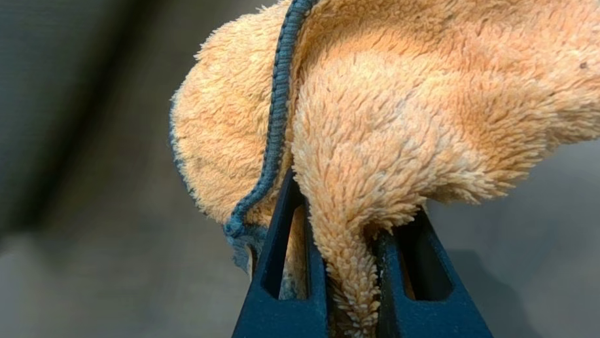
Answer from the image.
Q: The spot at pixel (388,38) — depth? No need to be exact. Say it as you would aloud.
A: Four inches
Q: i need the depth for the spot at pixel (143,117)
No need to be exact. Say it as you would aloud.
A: Twelve inches
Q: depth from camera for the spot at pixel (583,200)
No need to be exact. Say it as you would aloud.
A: Seven inches
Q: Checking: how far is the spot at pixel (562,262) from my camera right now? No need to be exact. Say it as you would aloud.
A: Seven inches
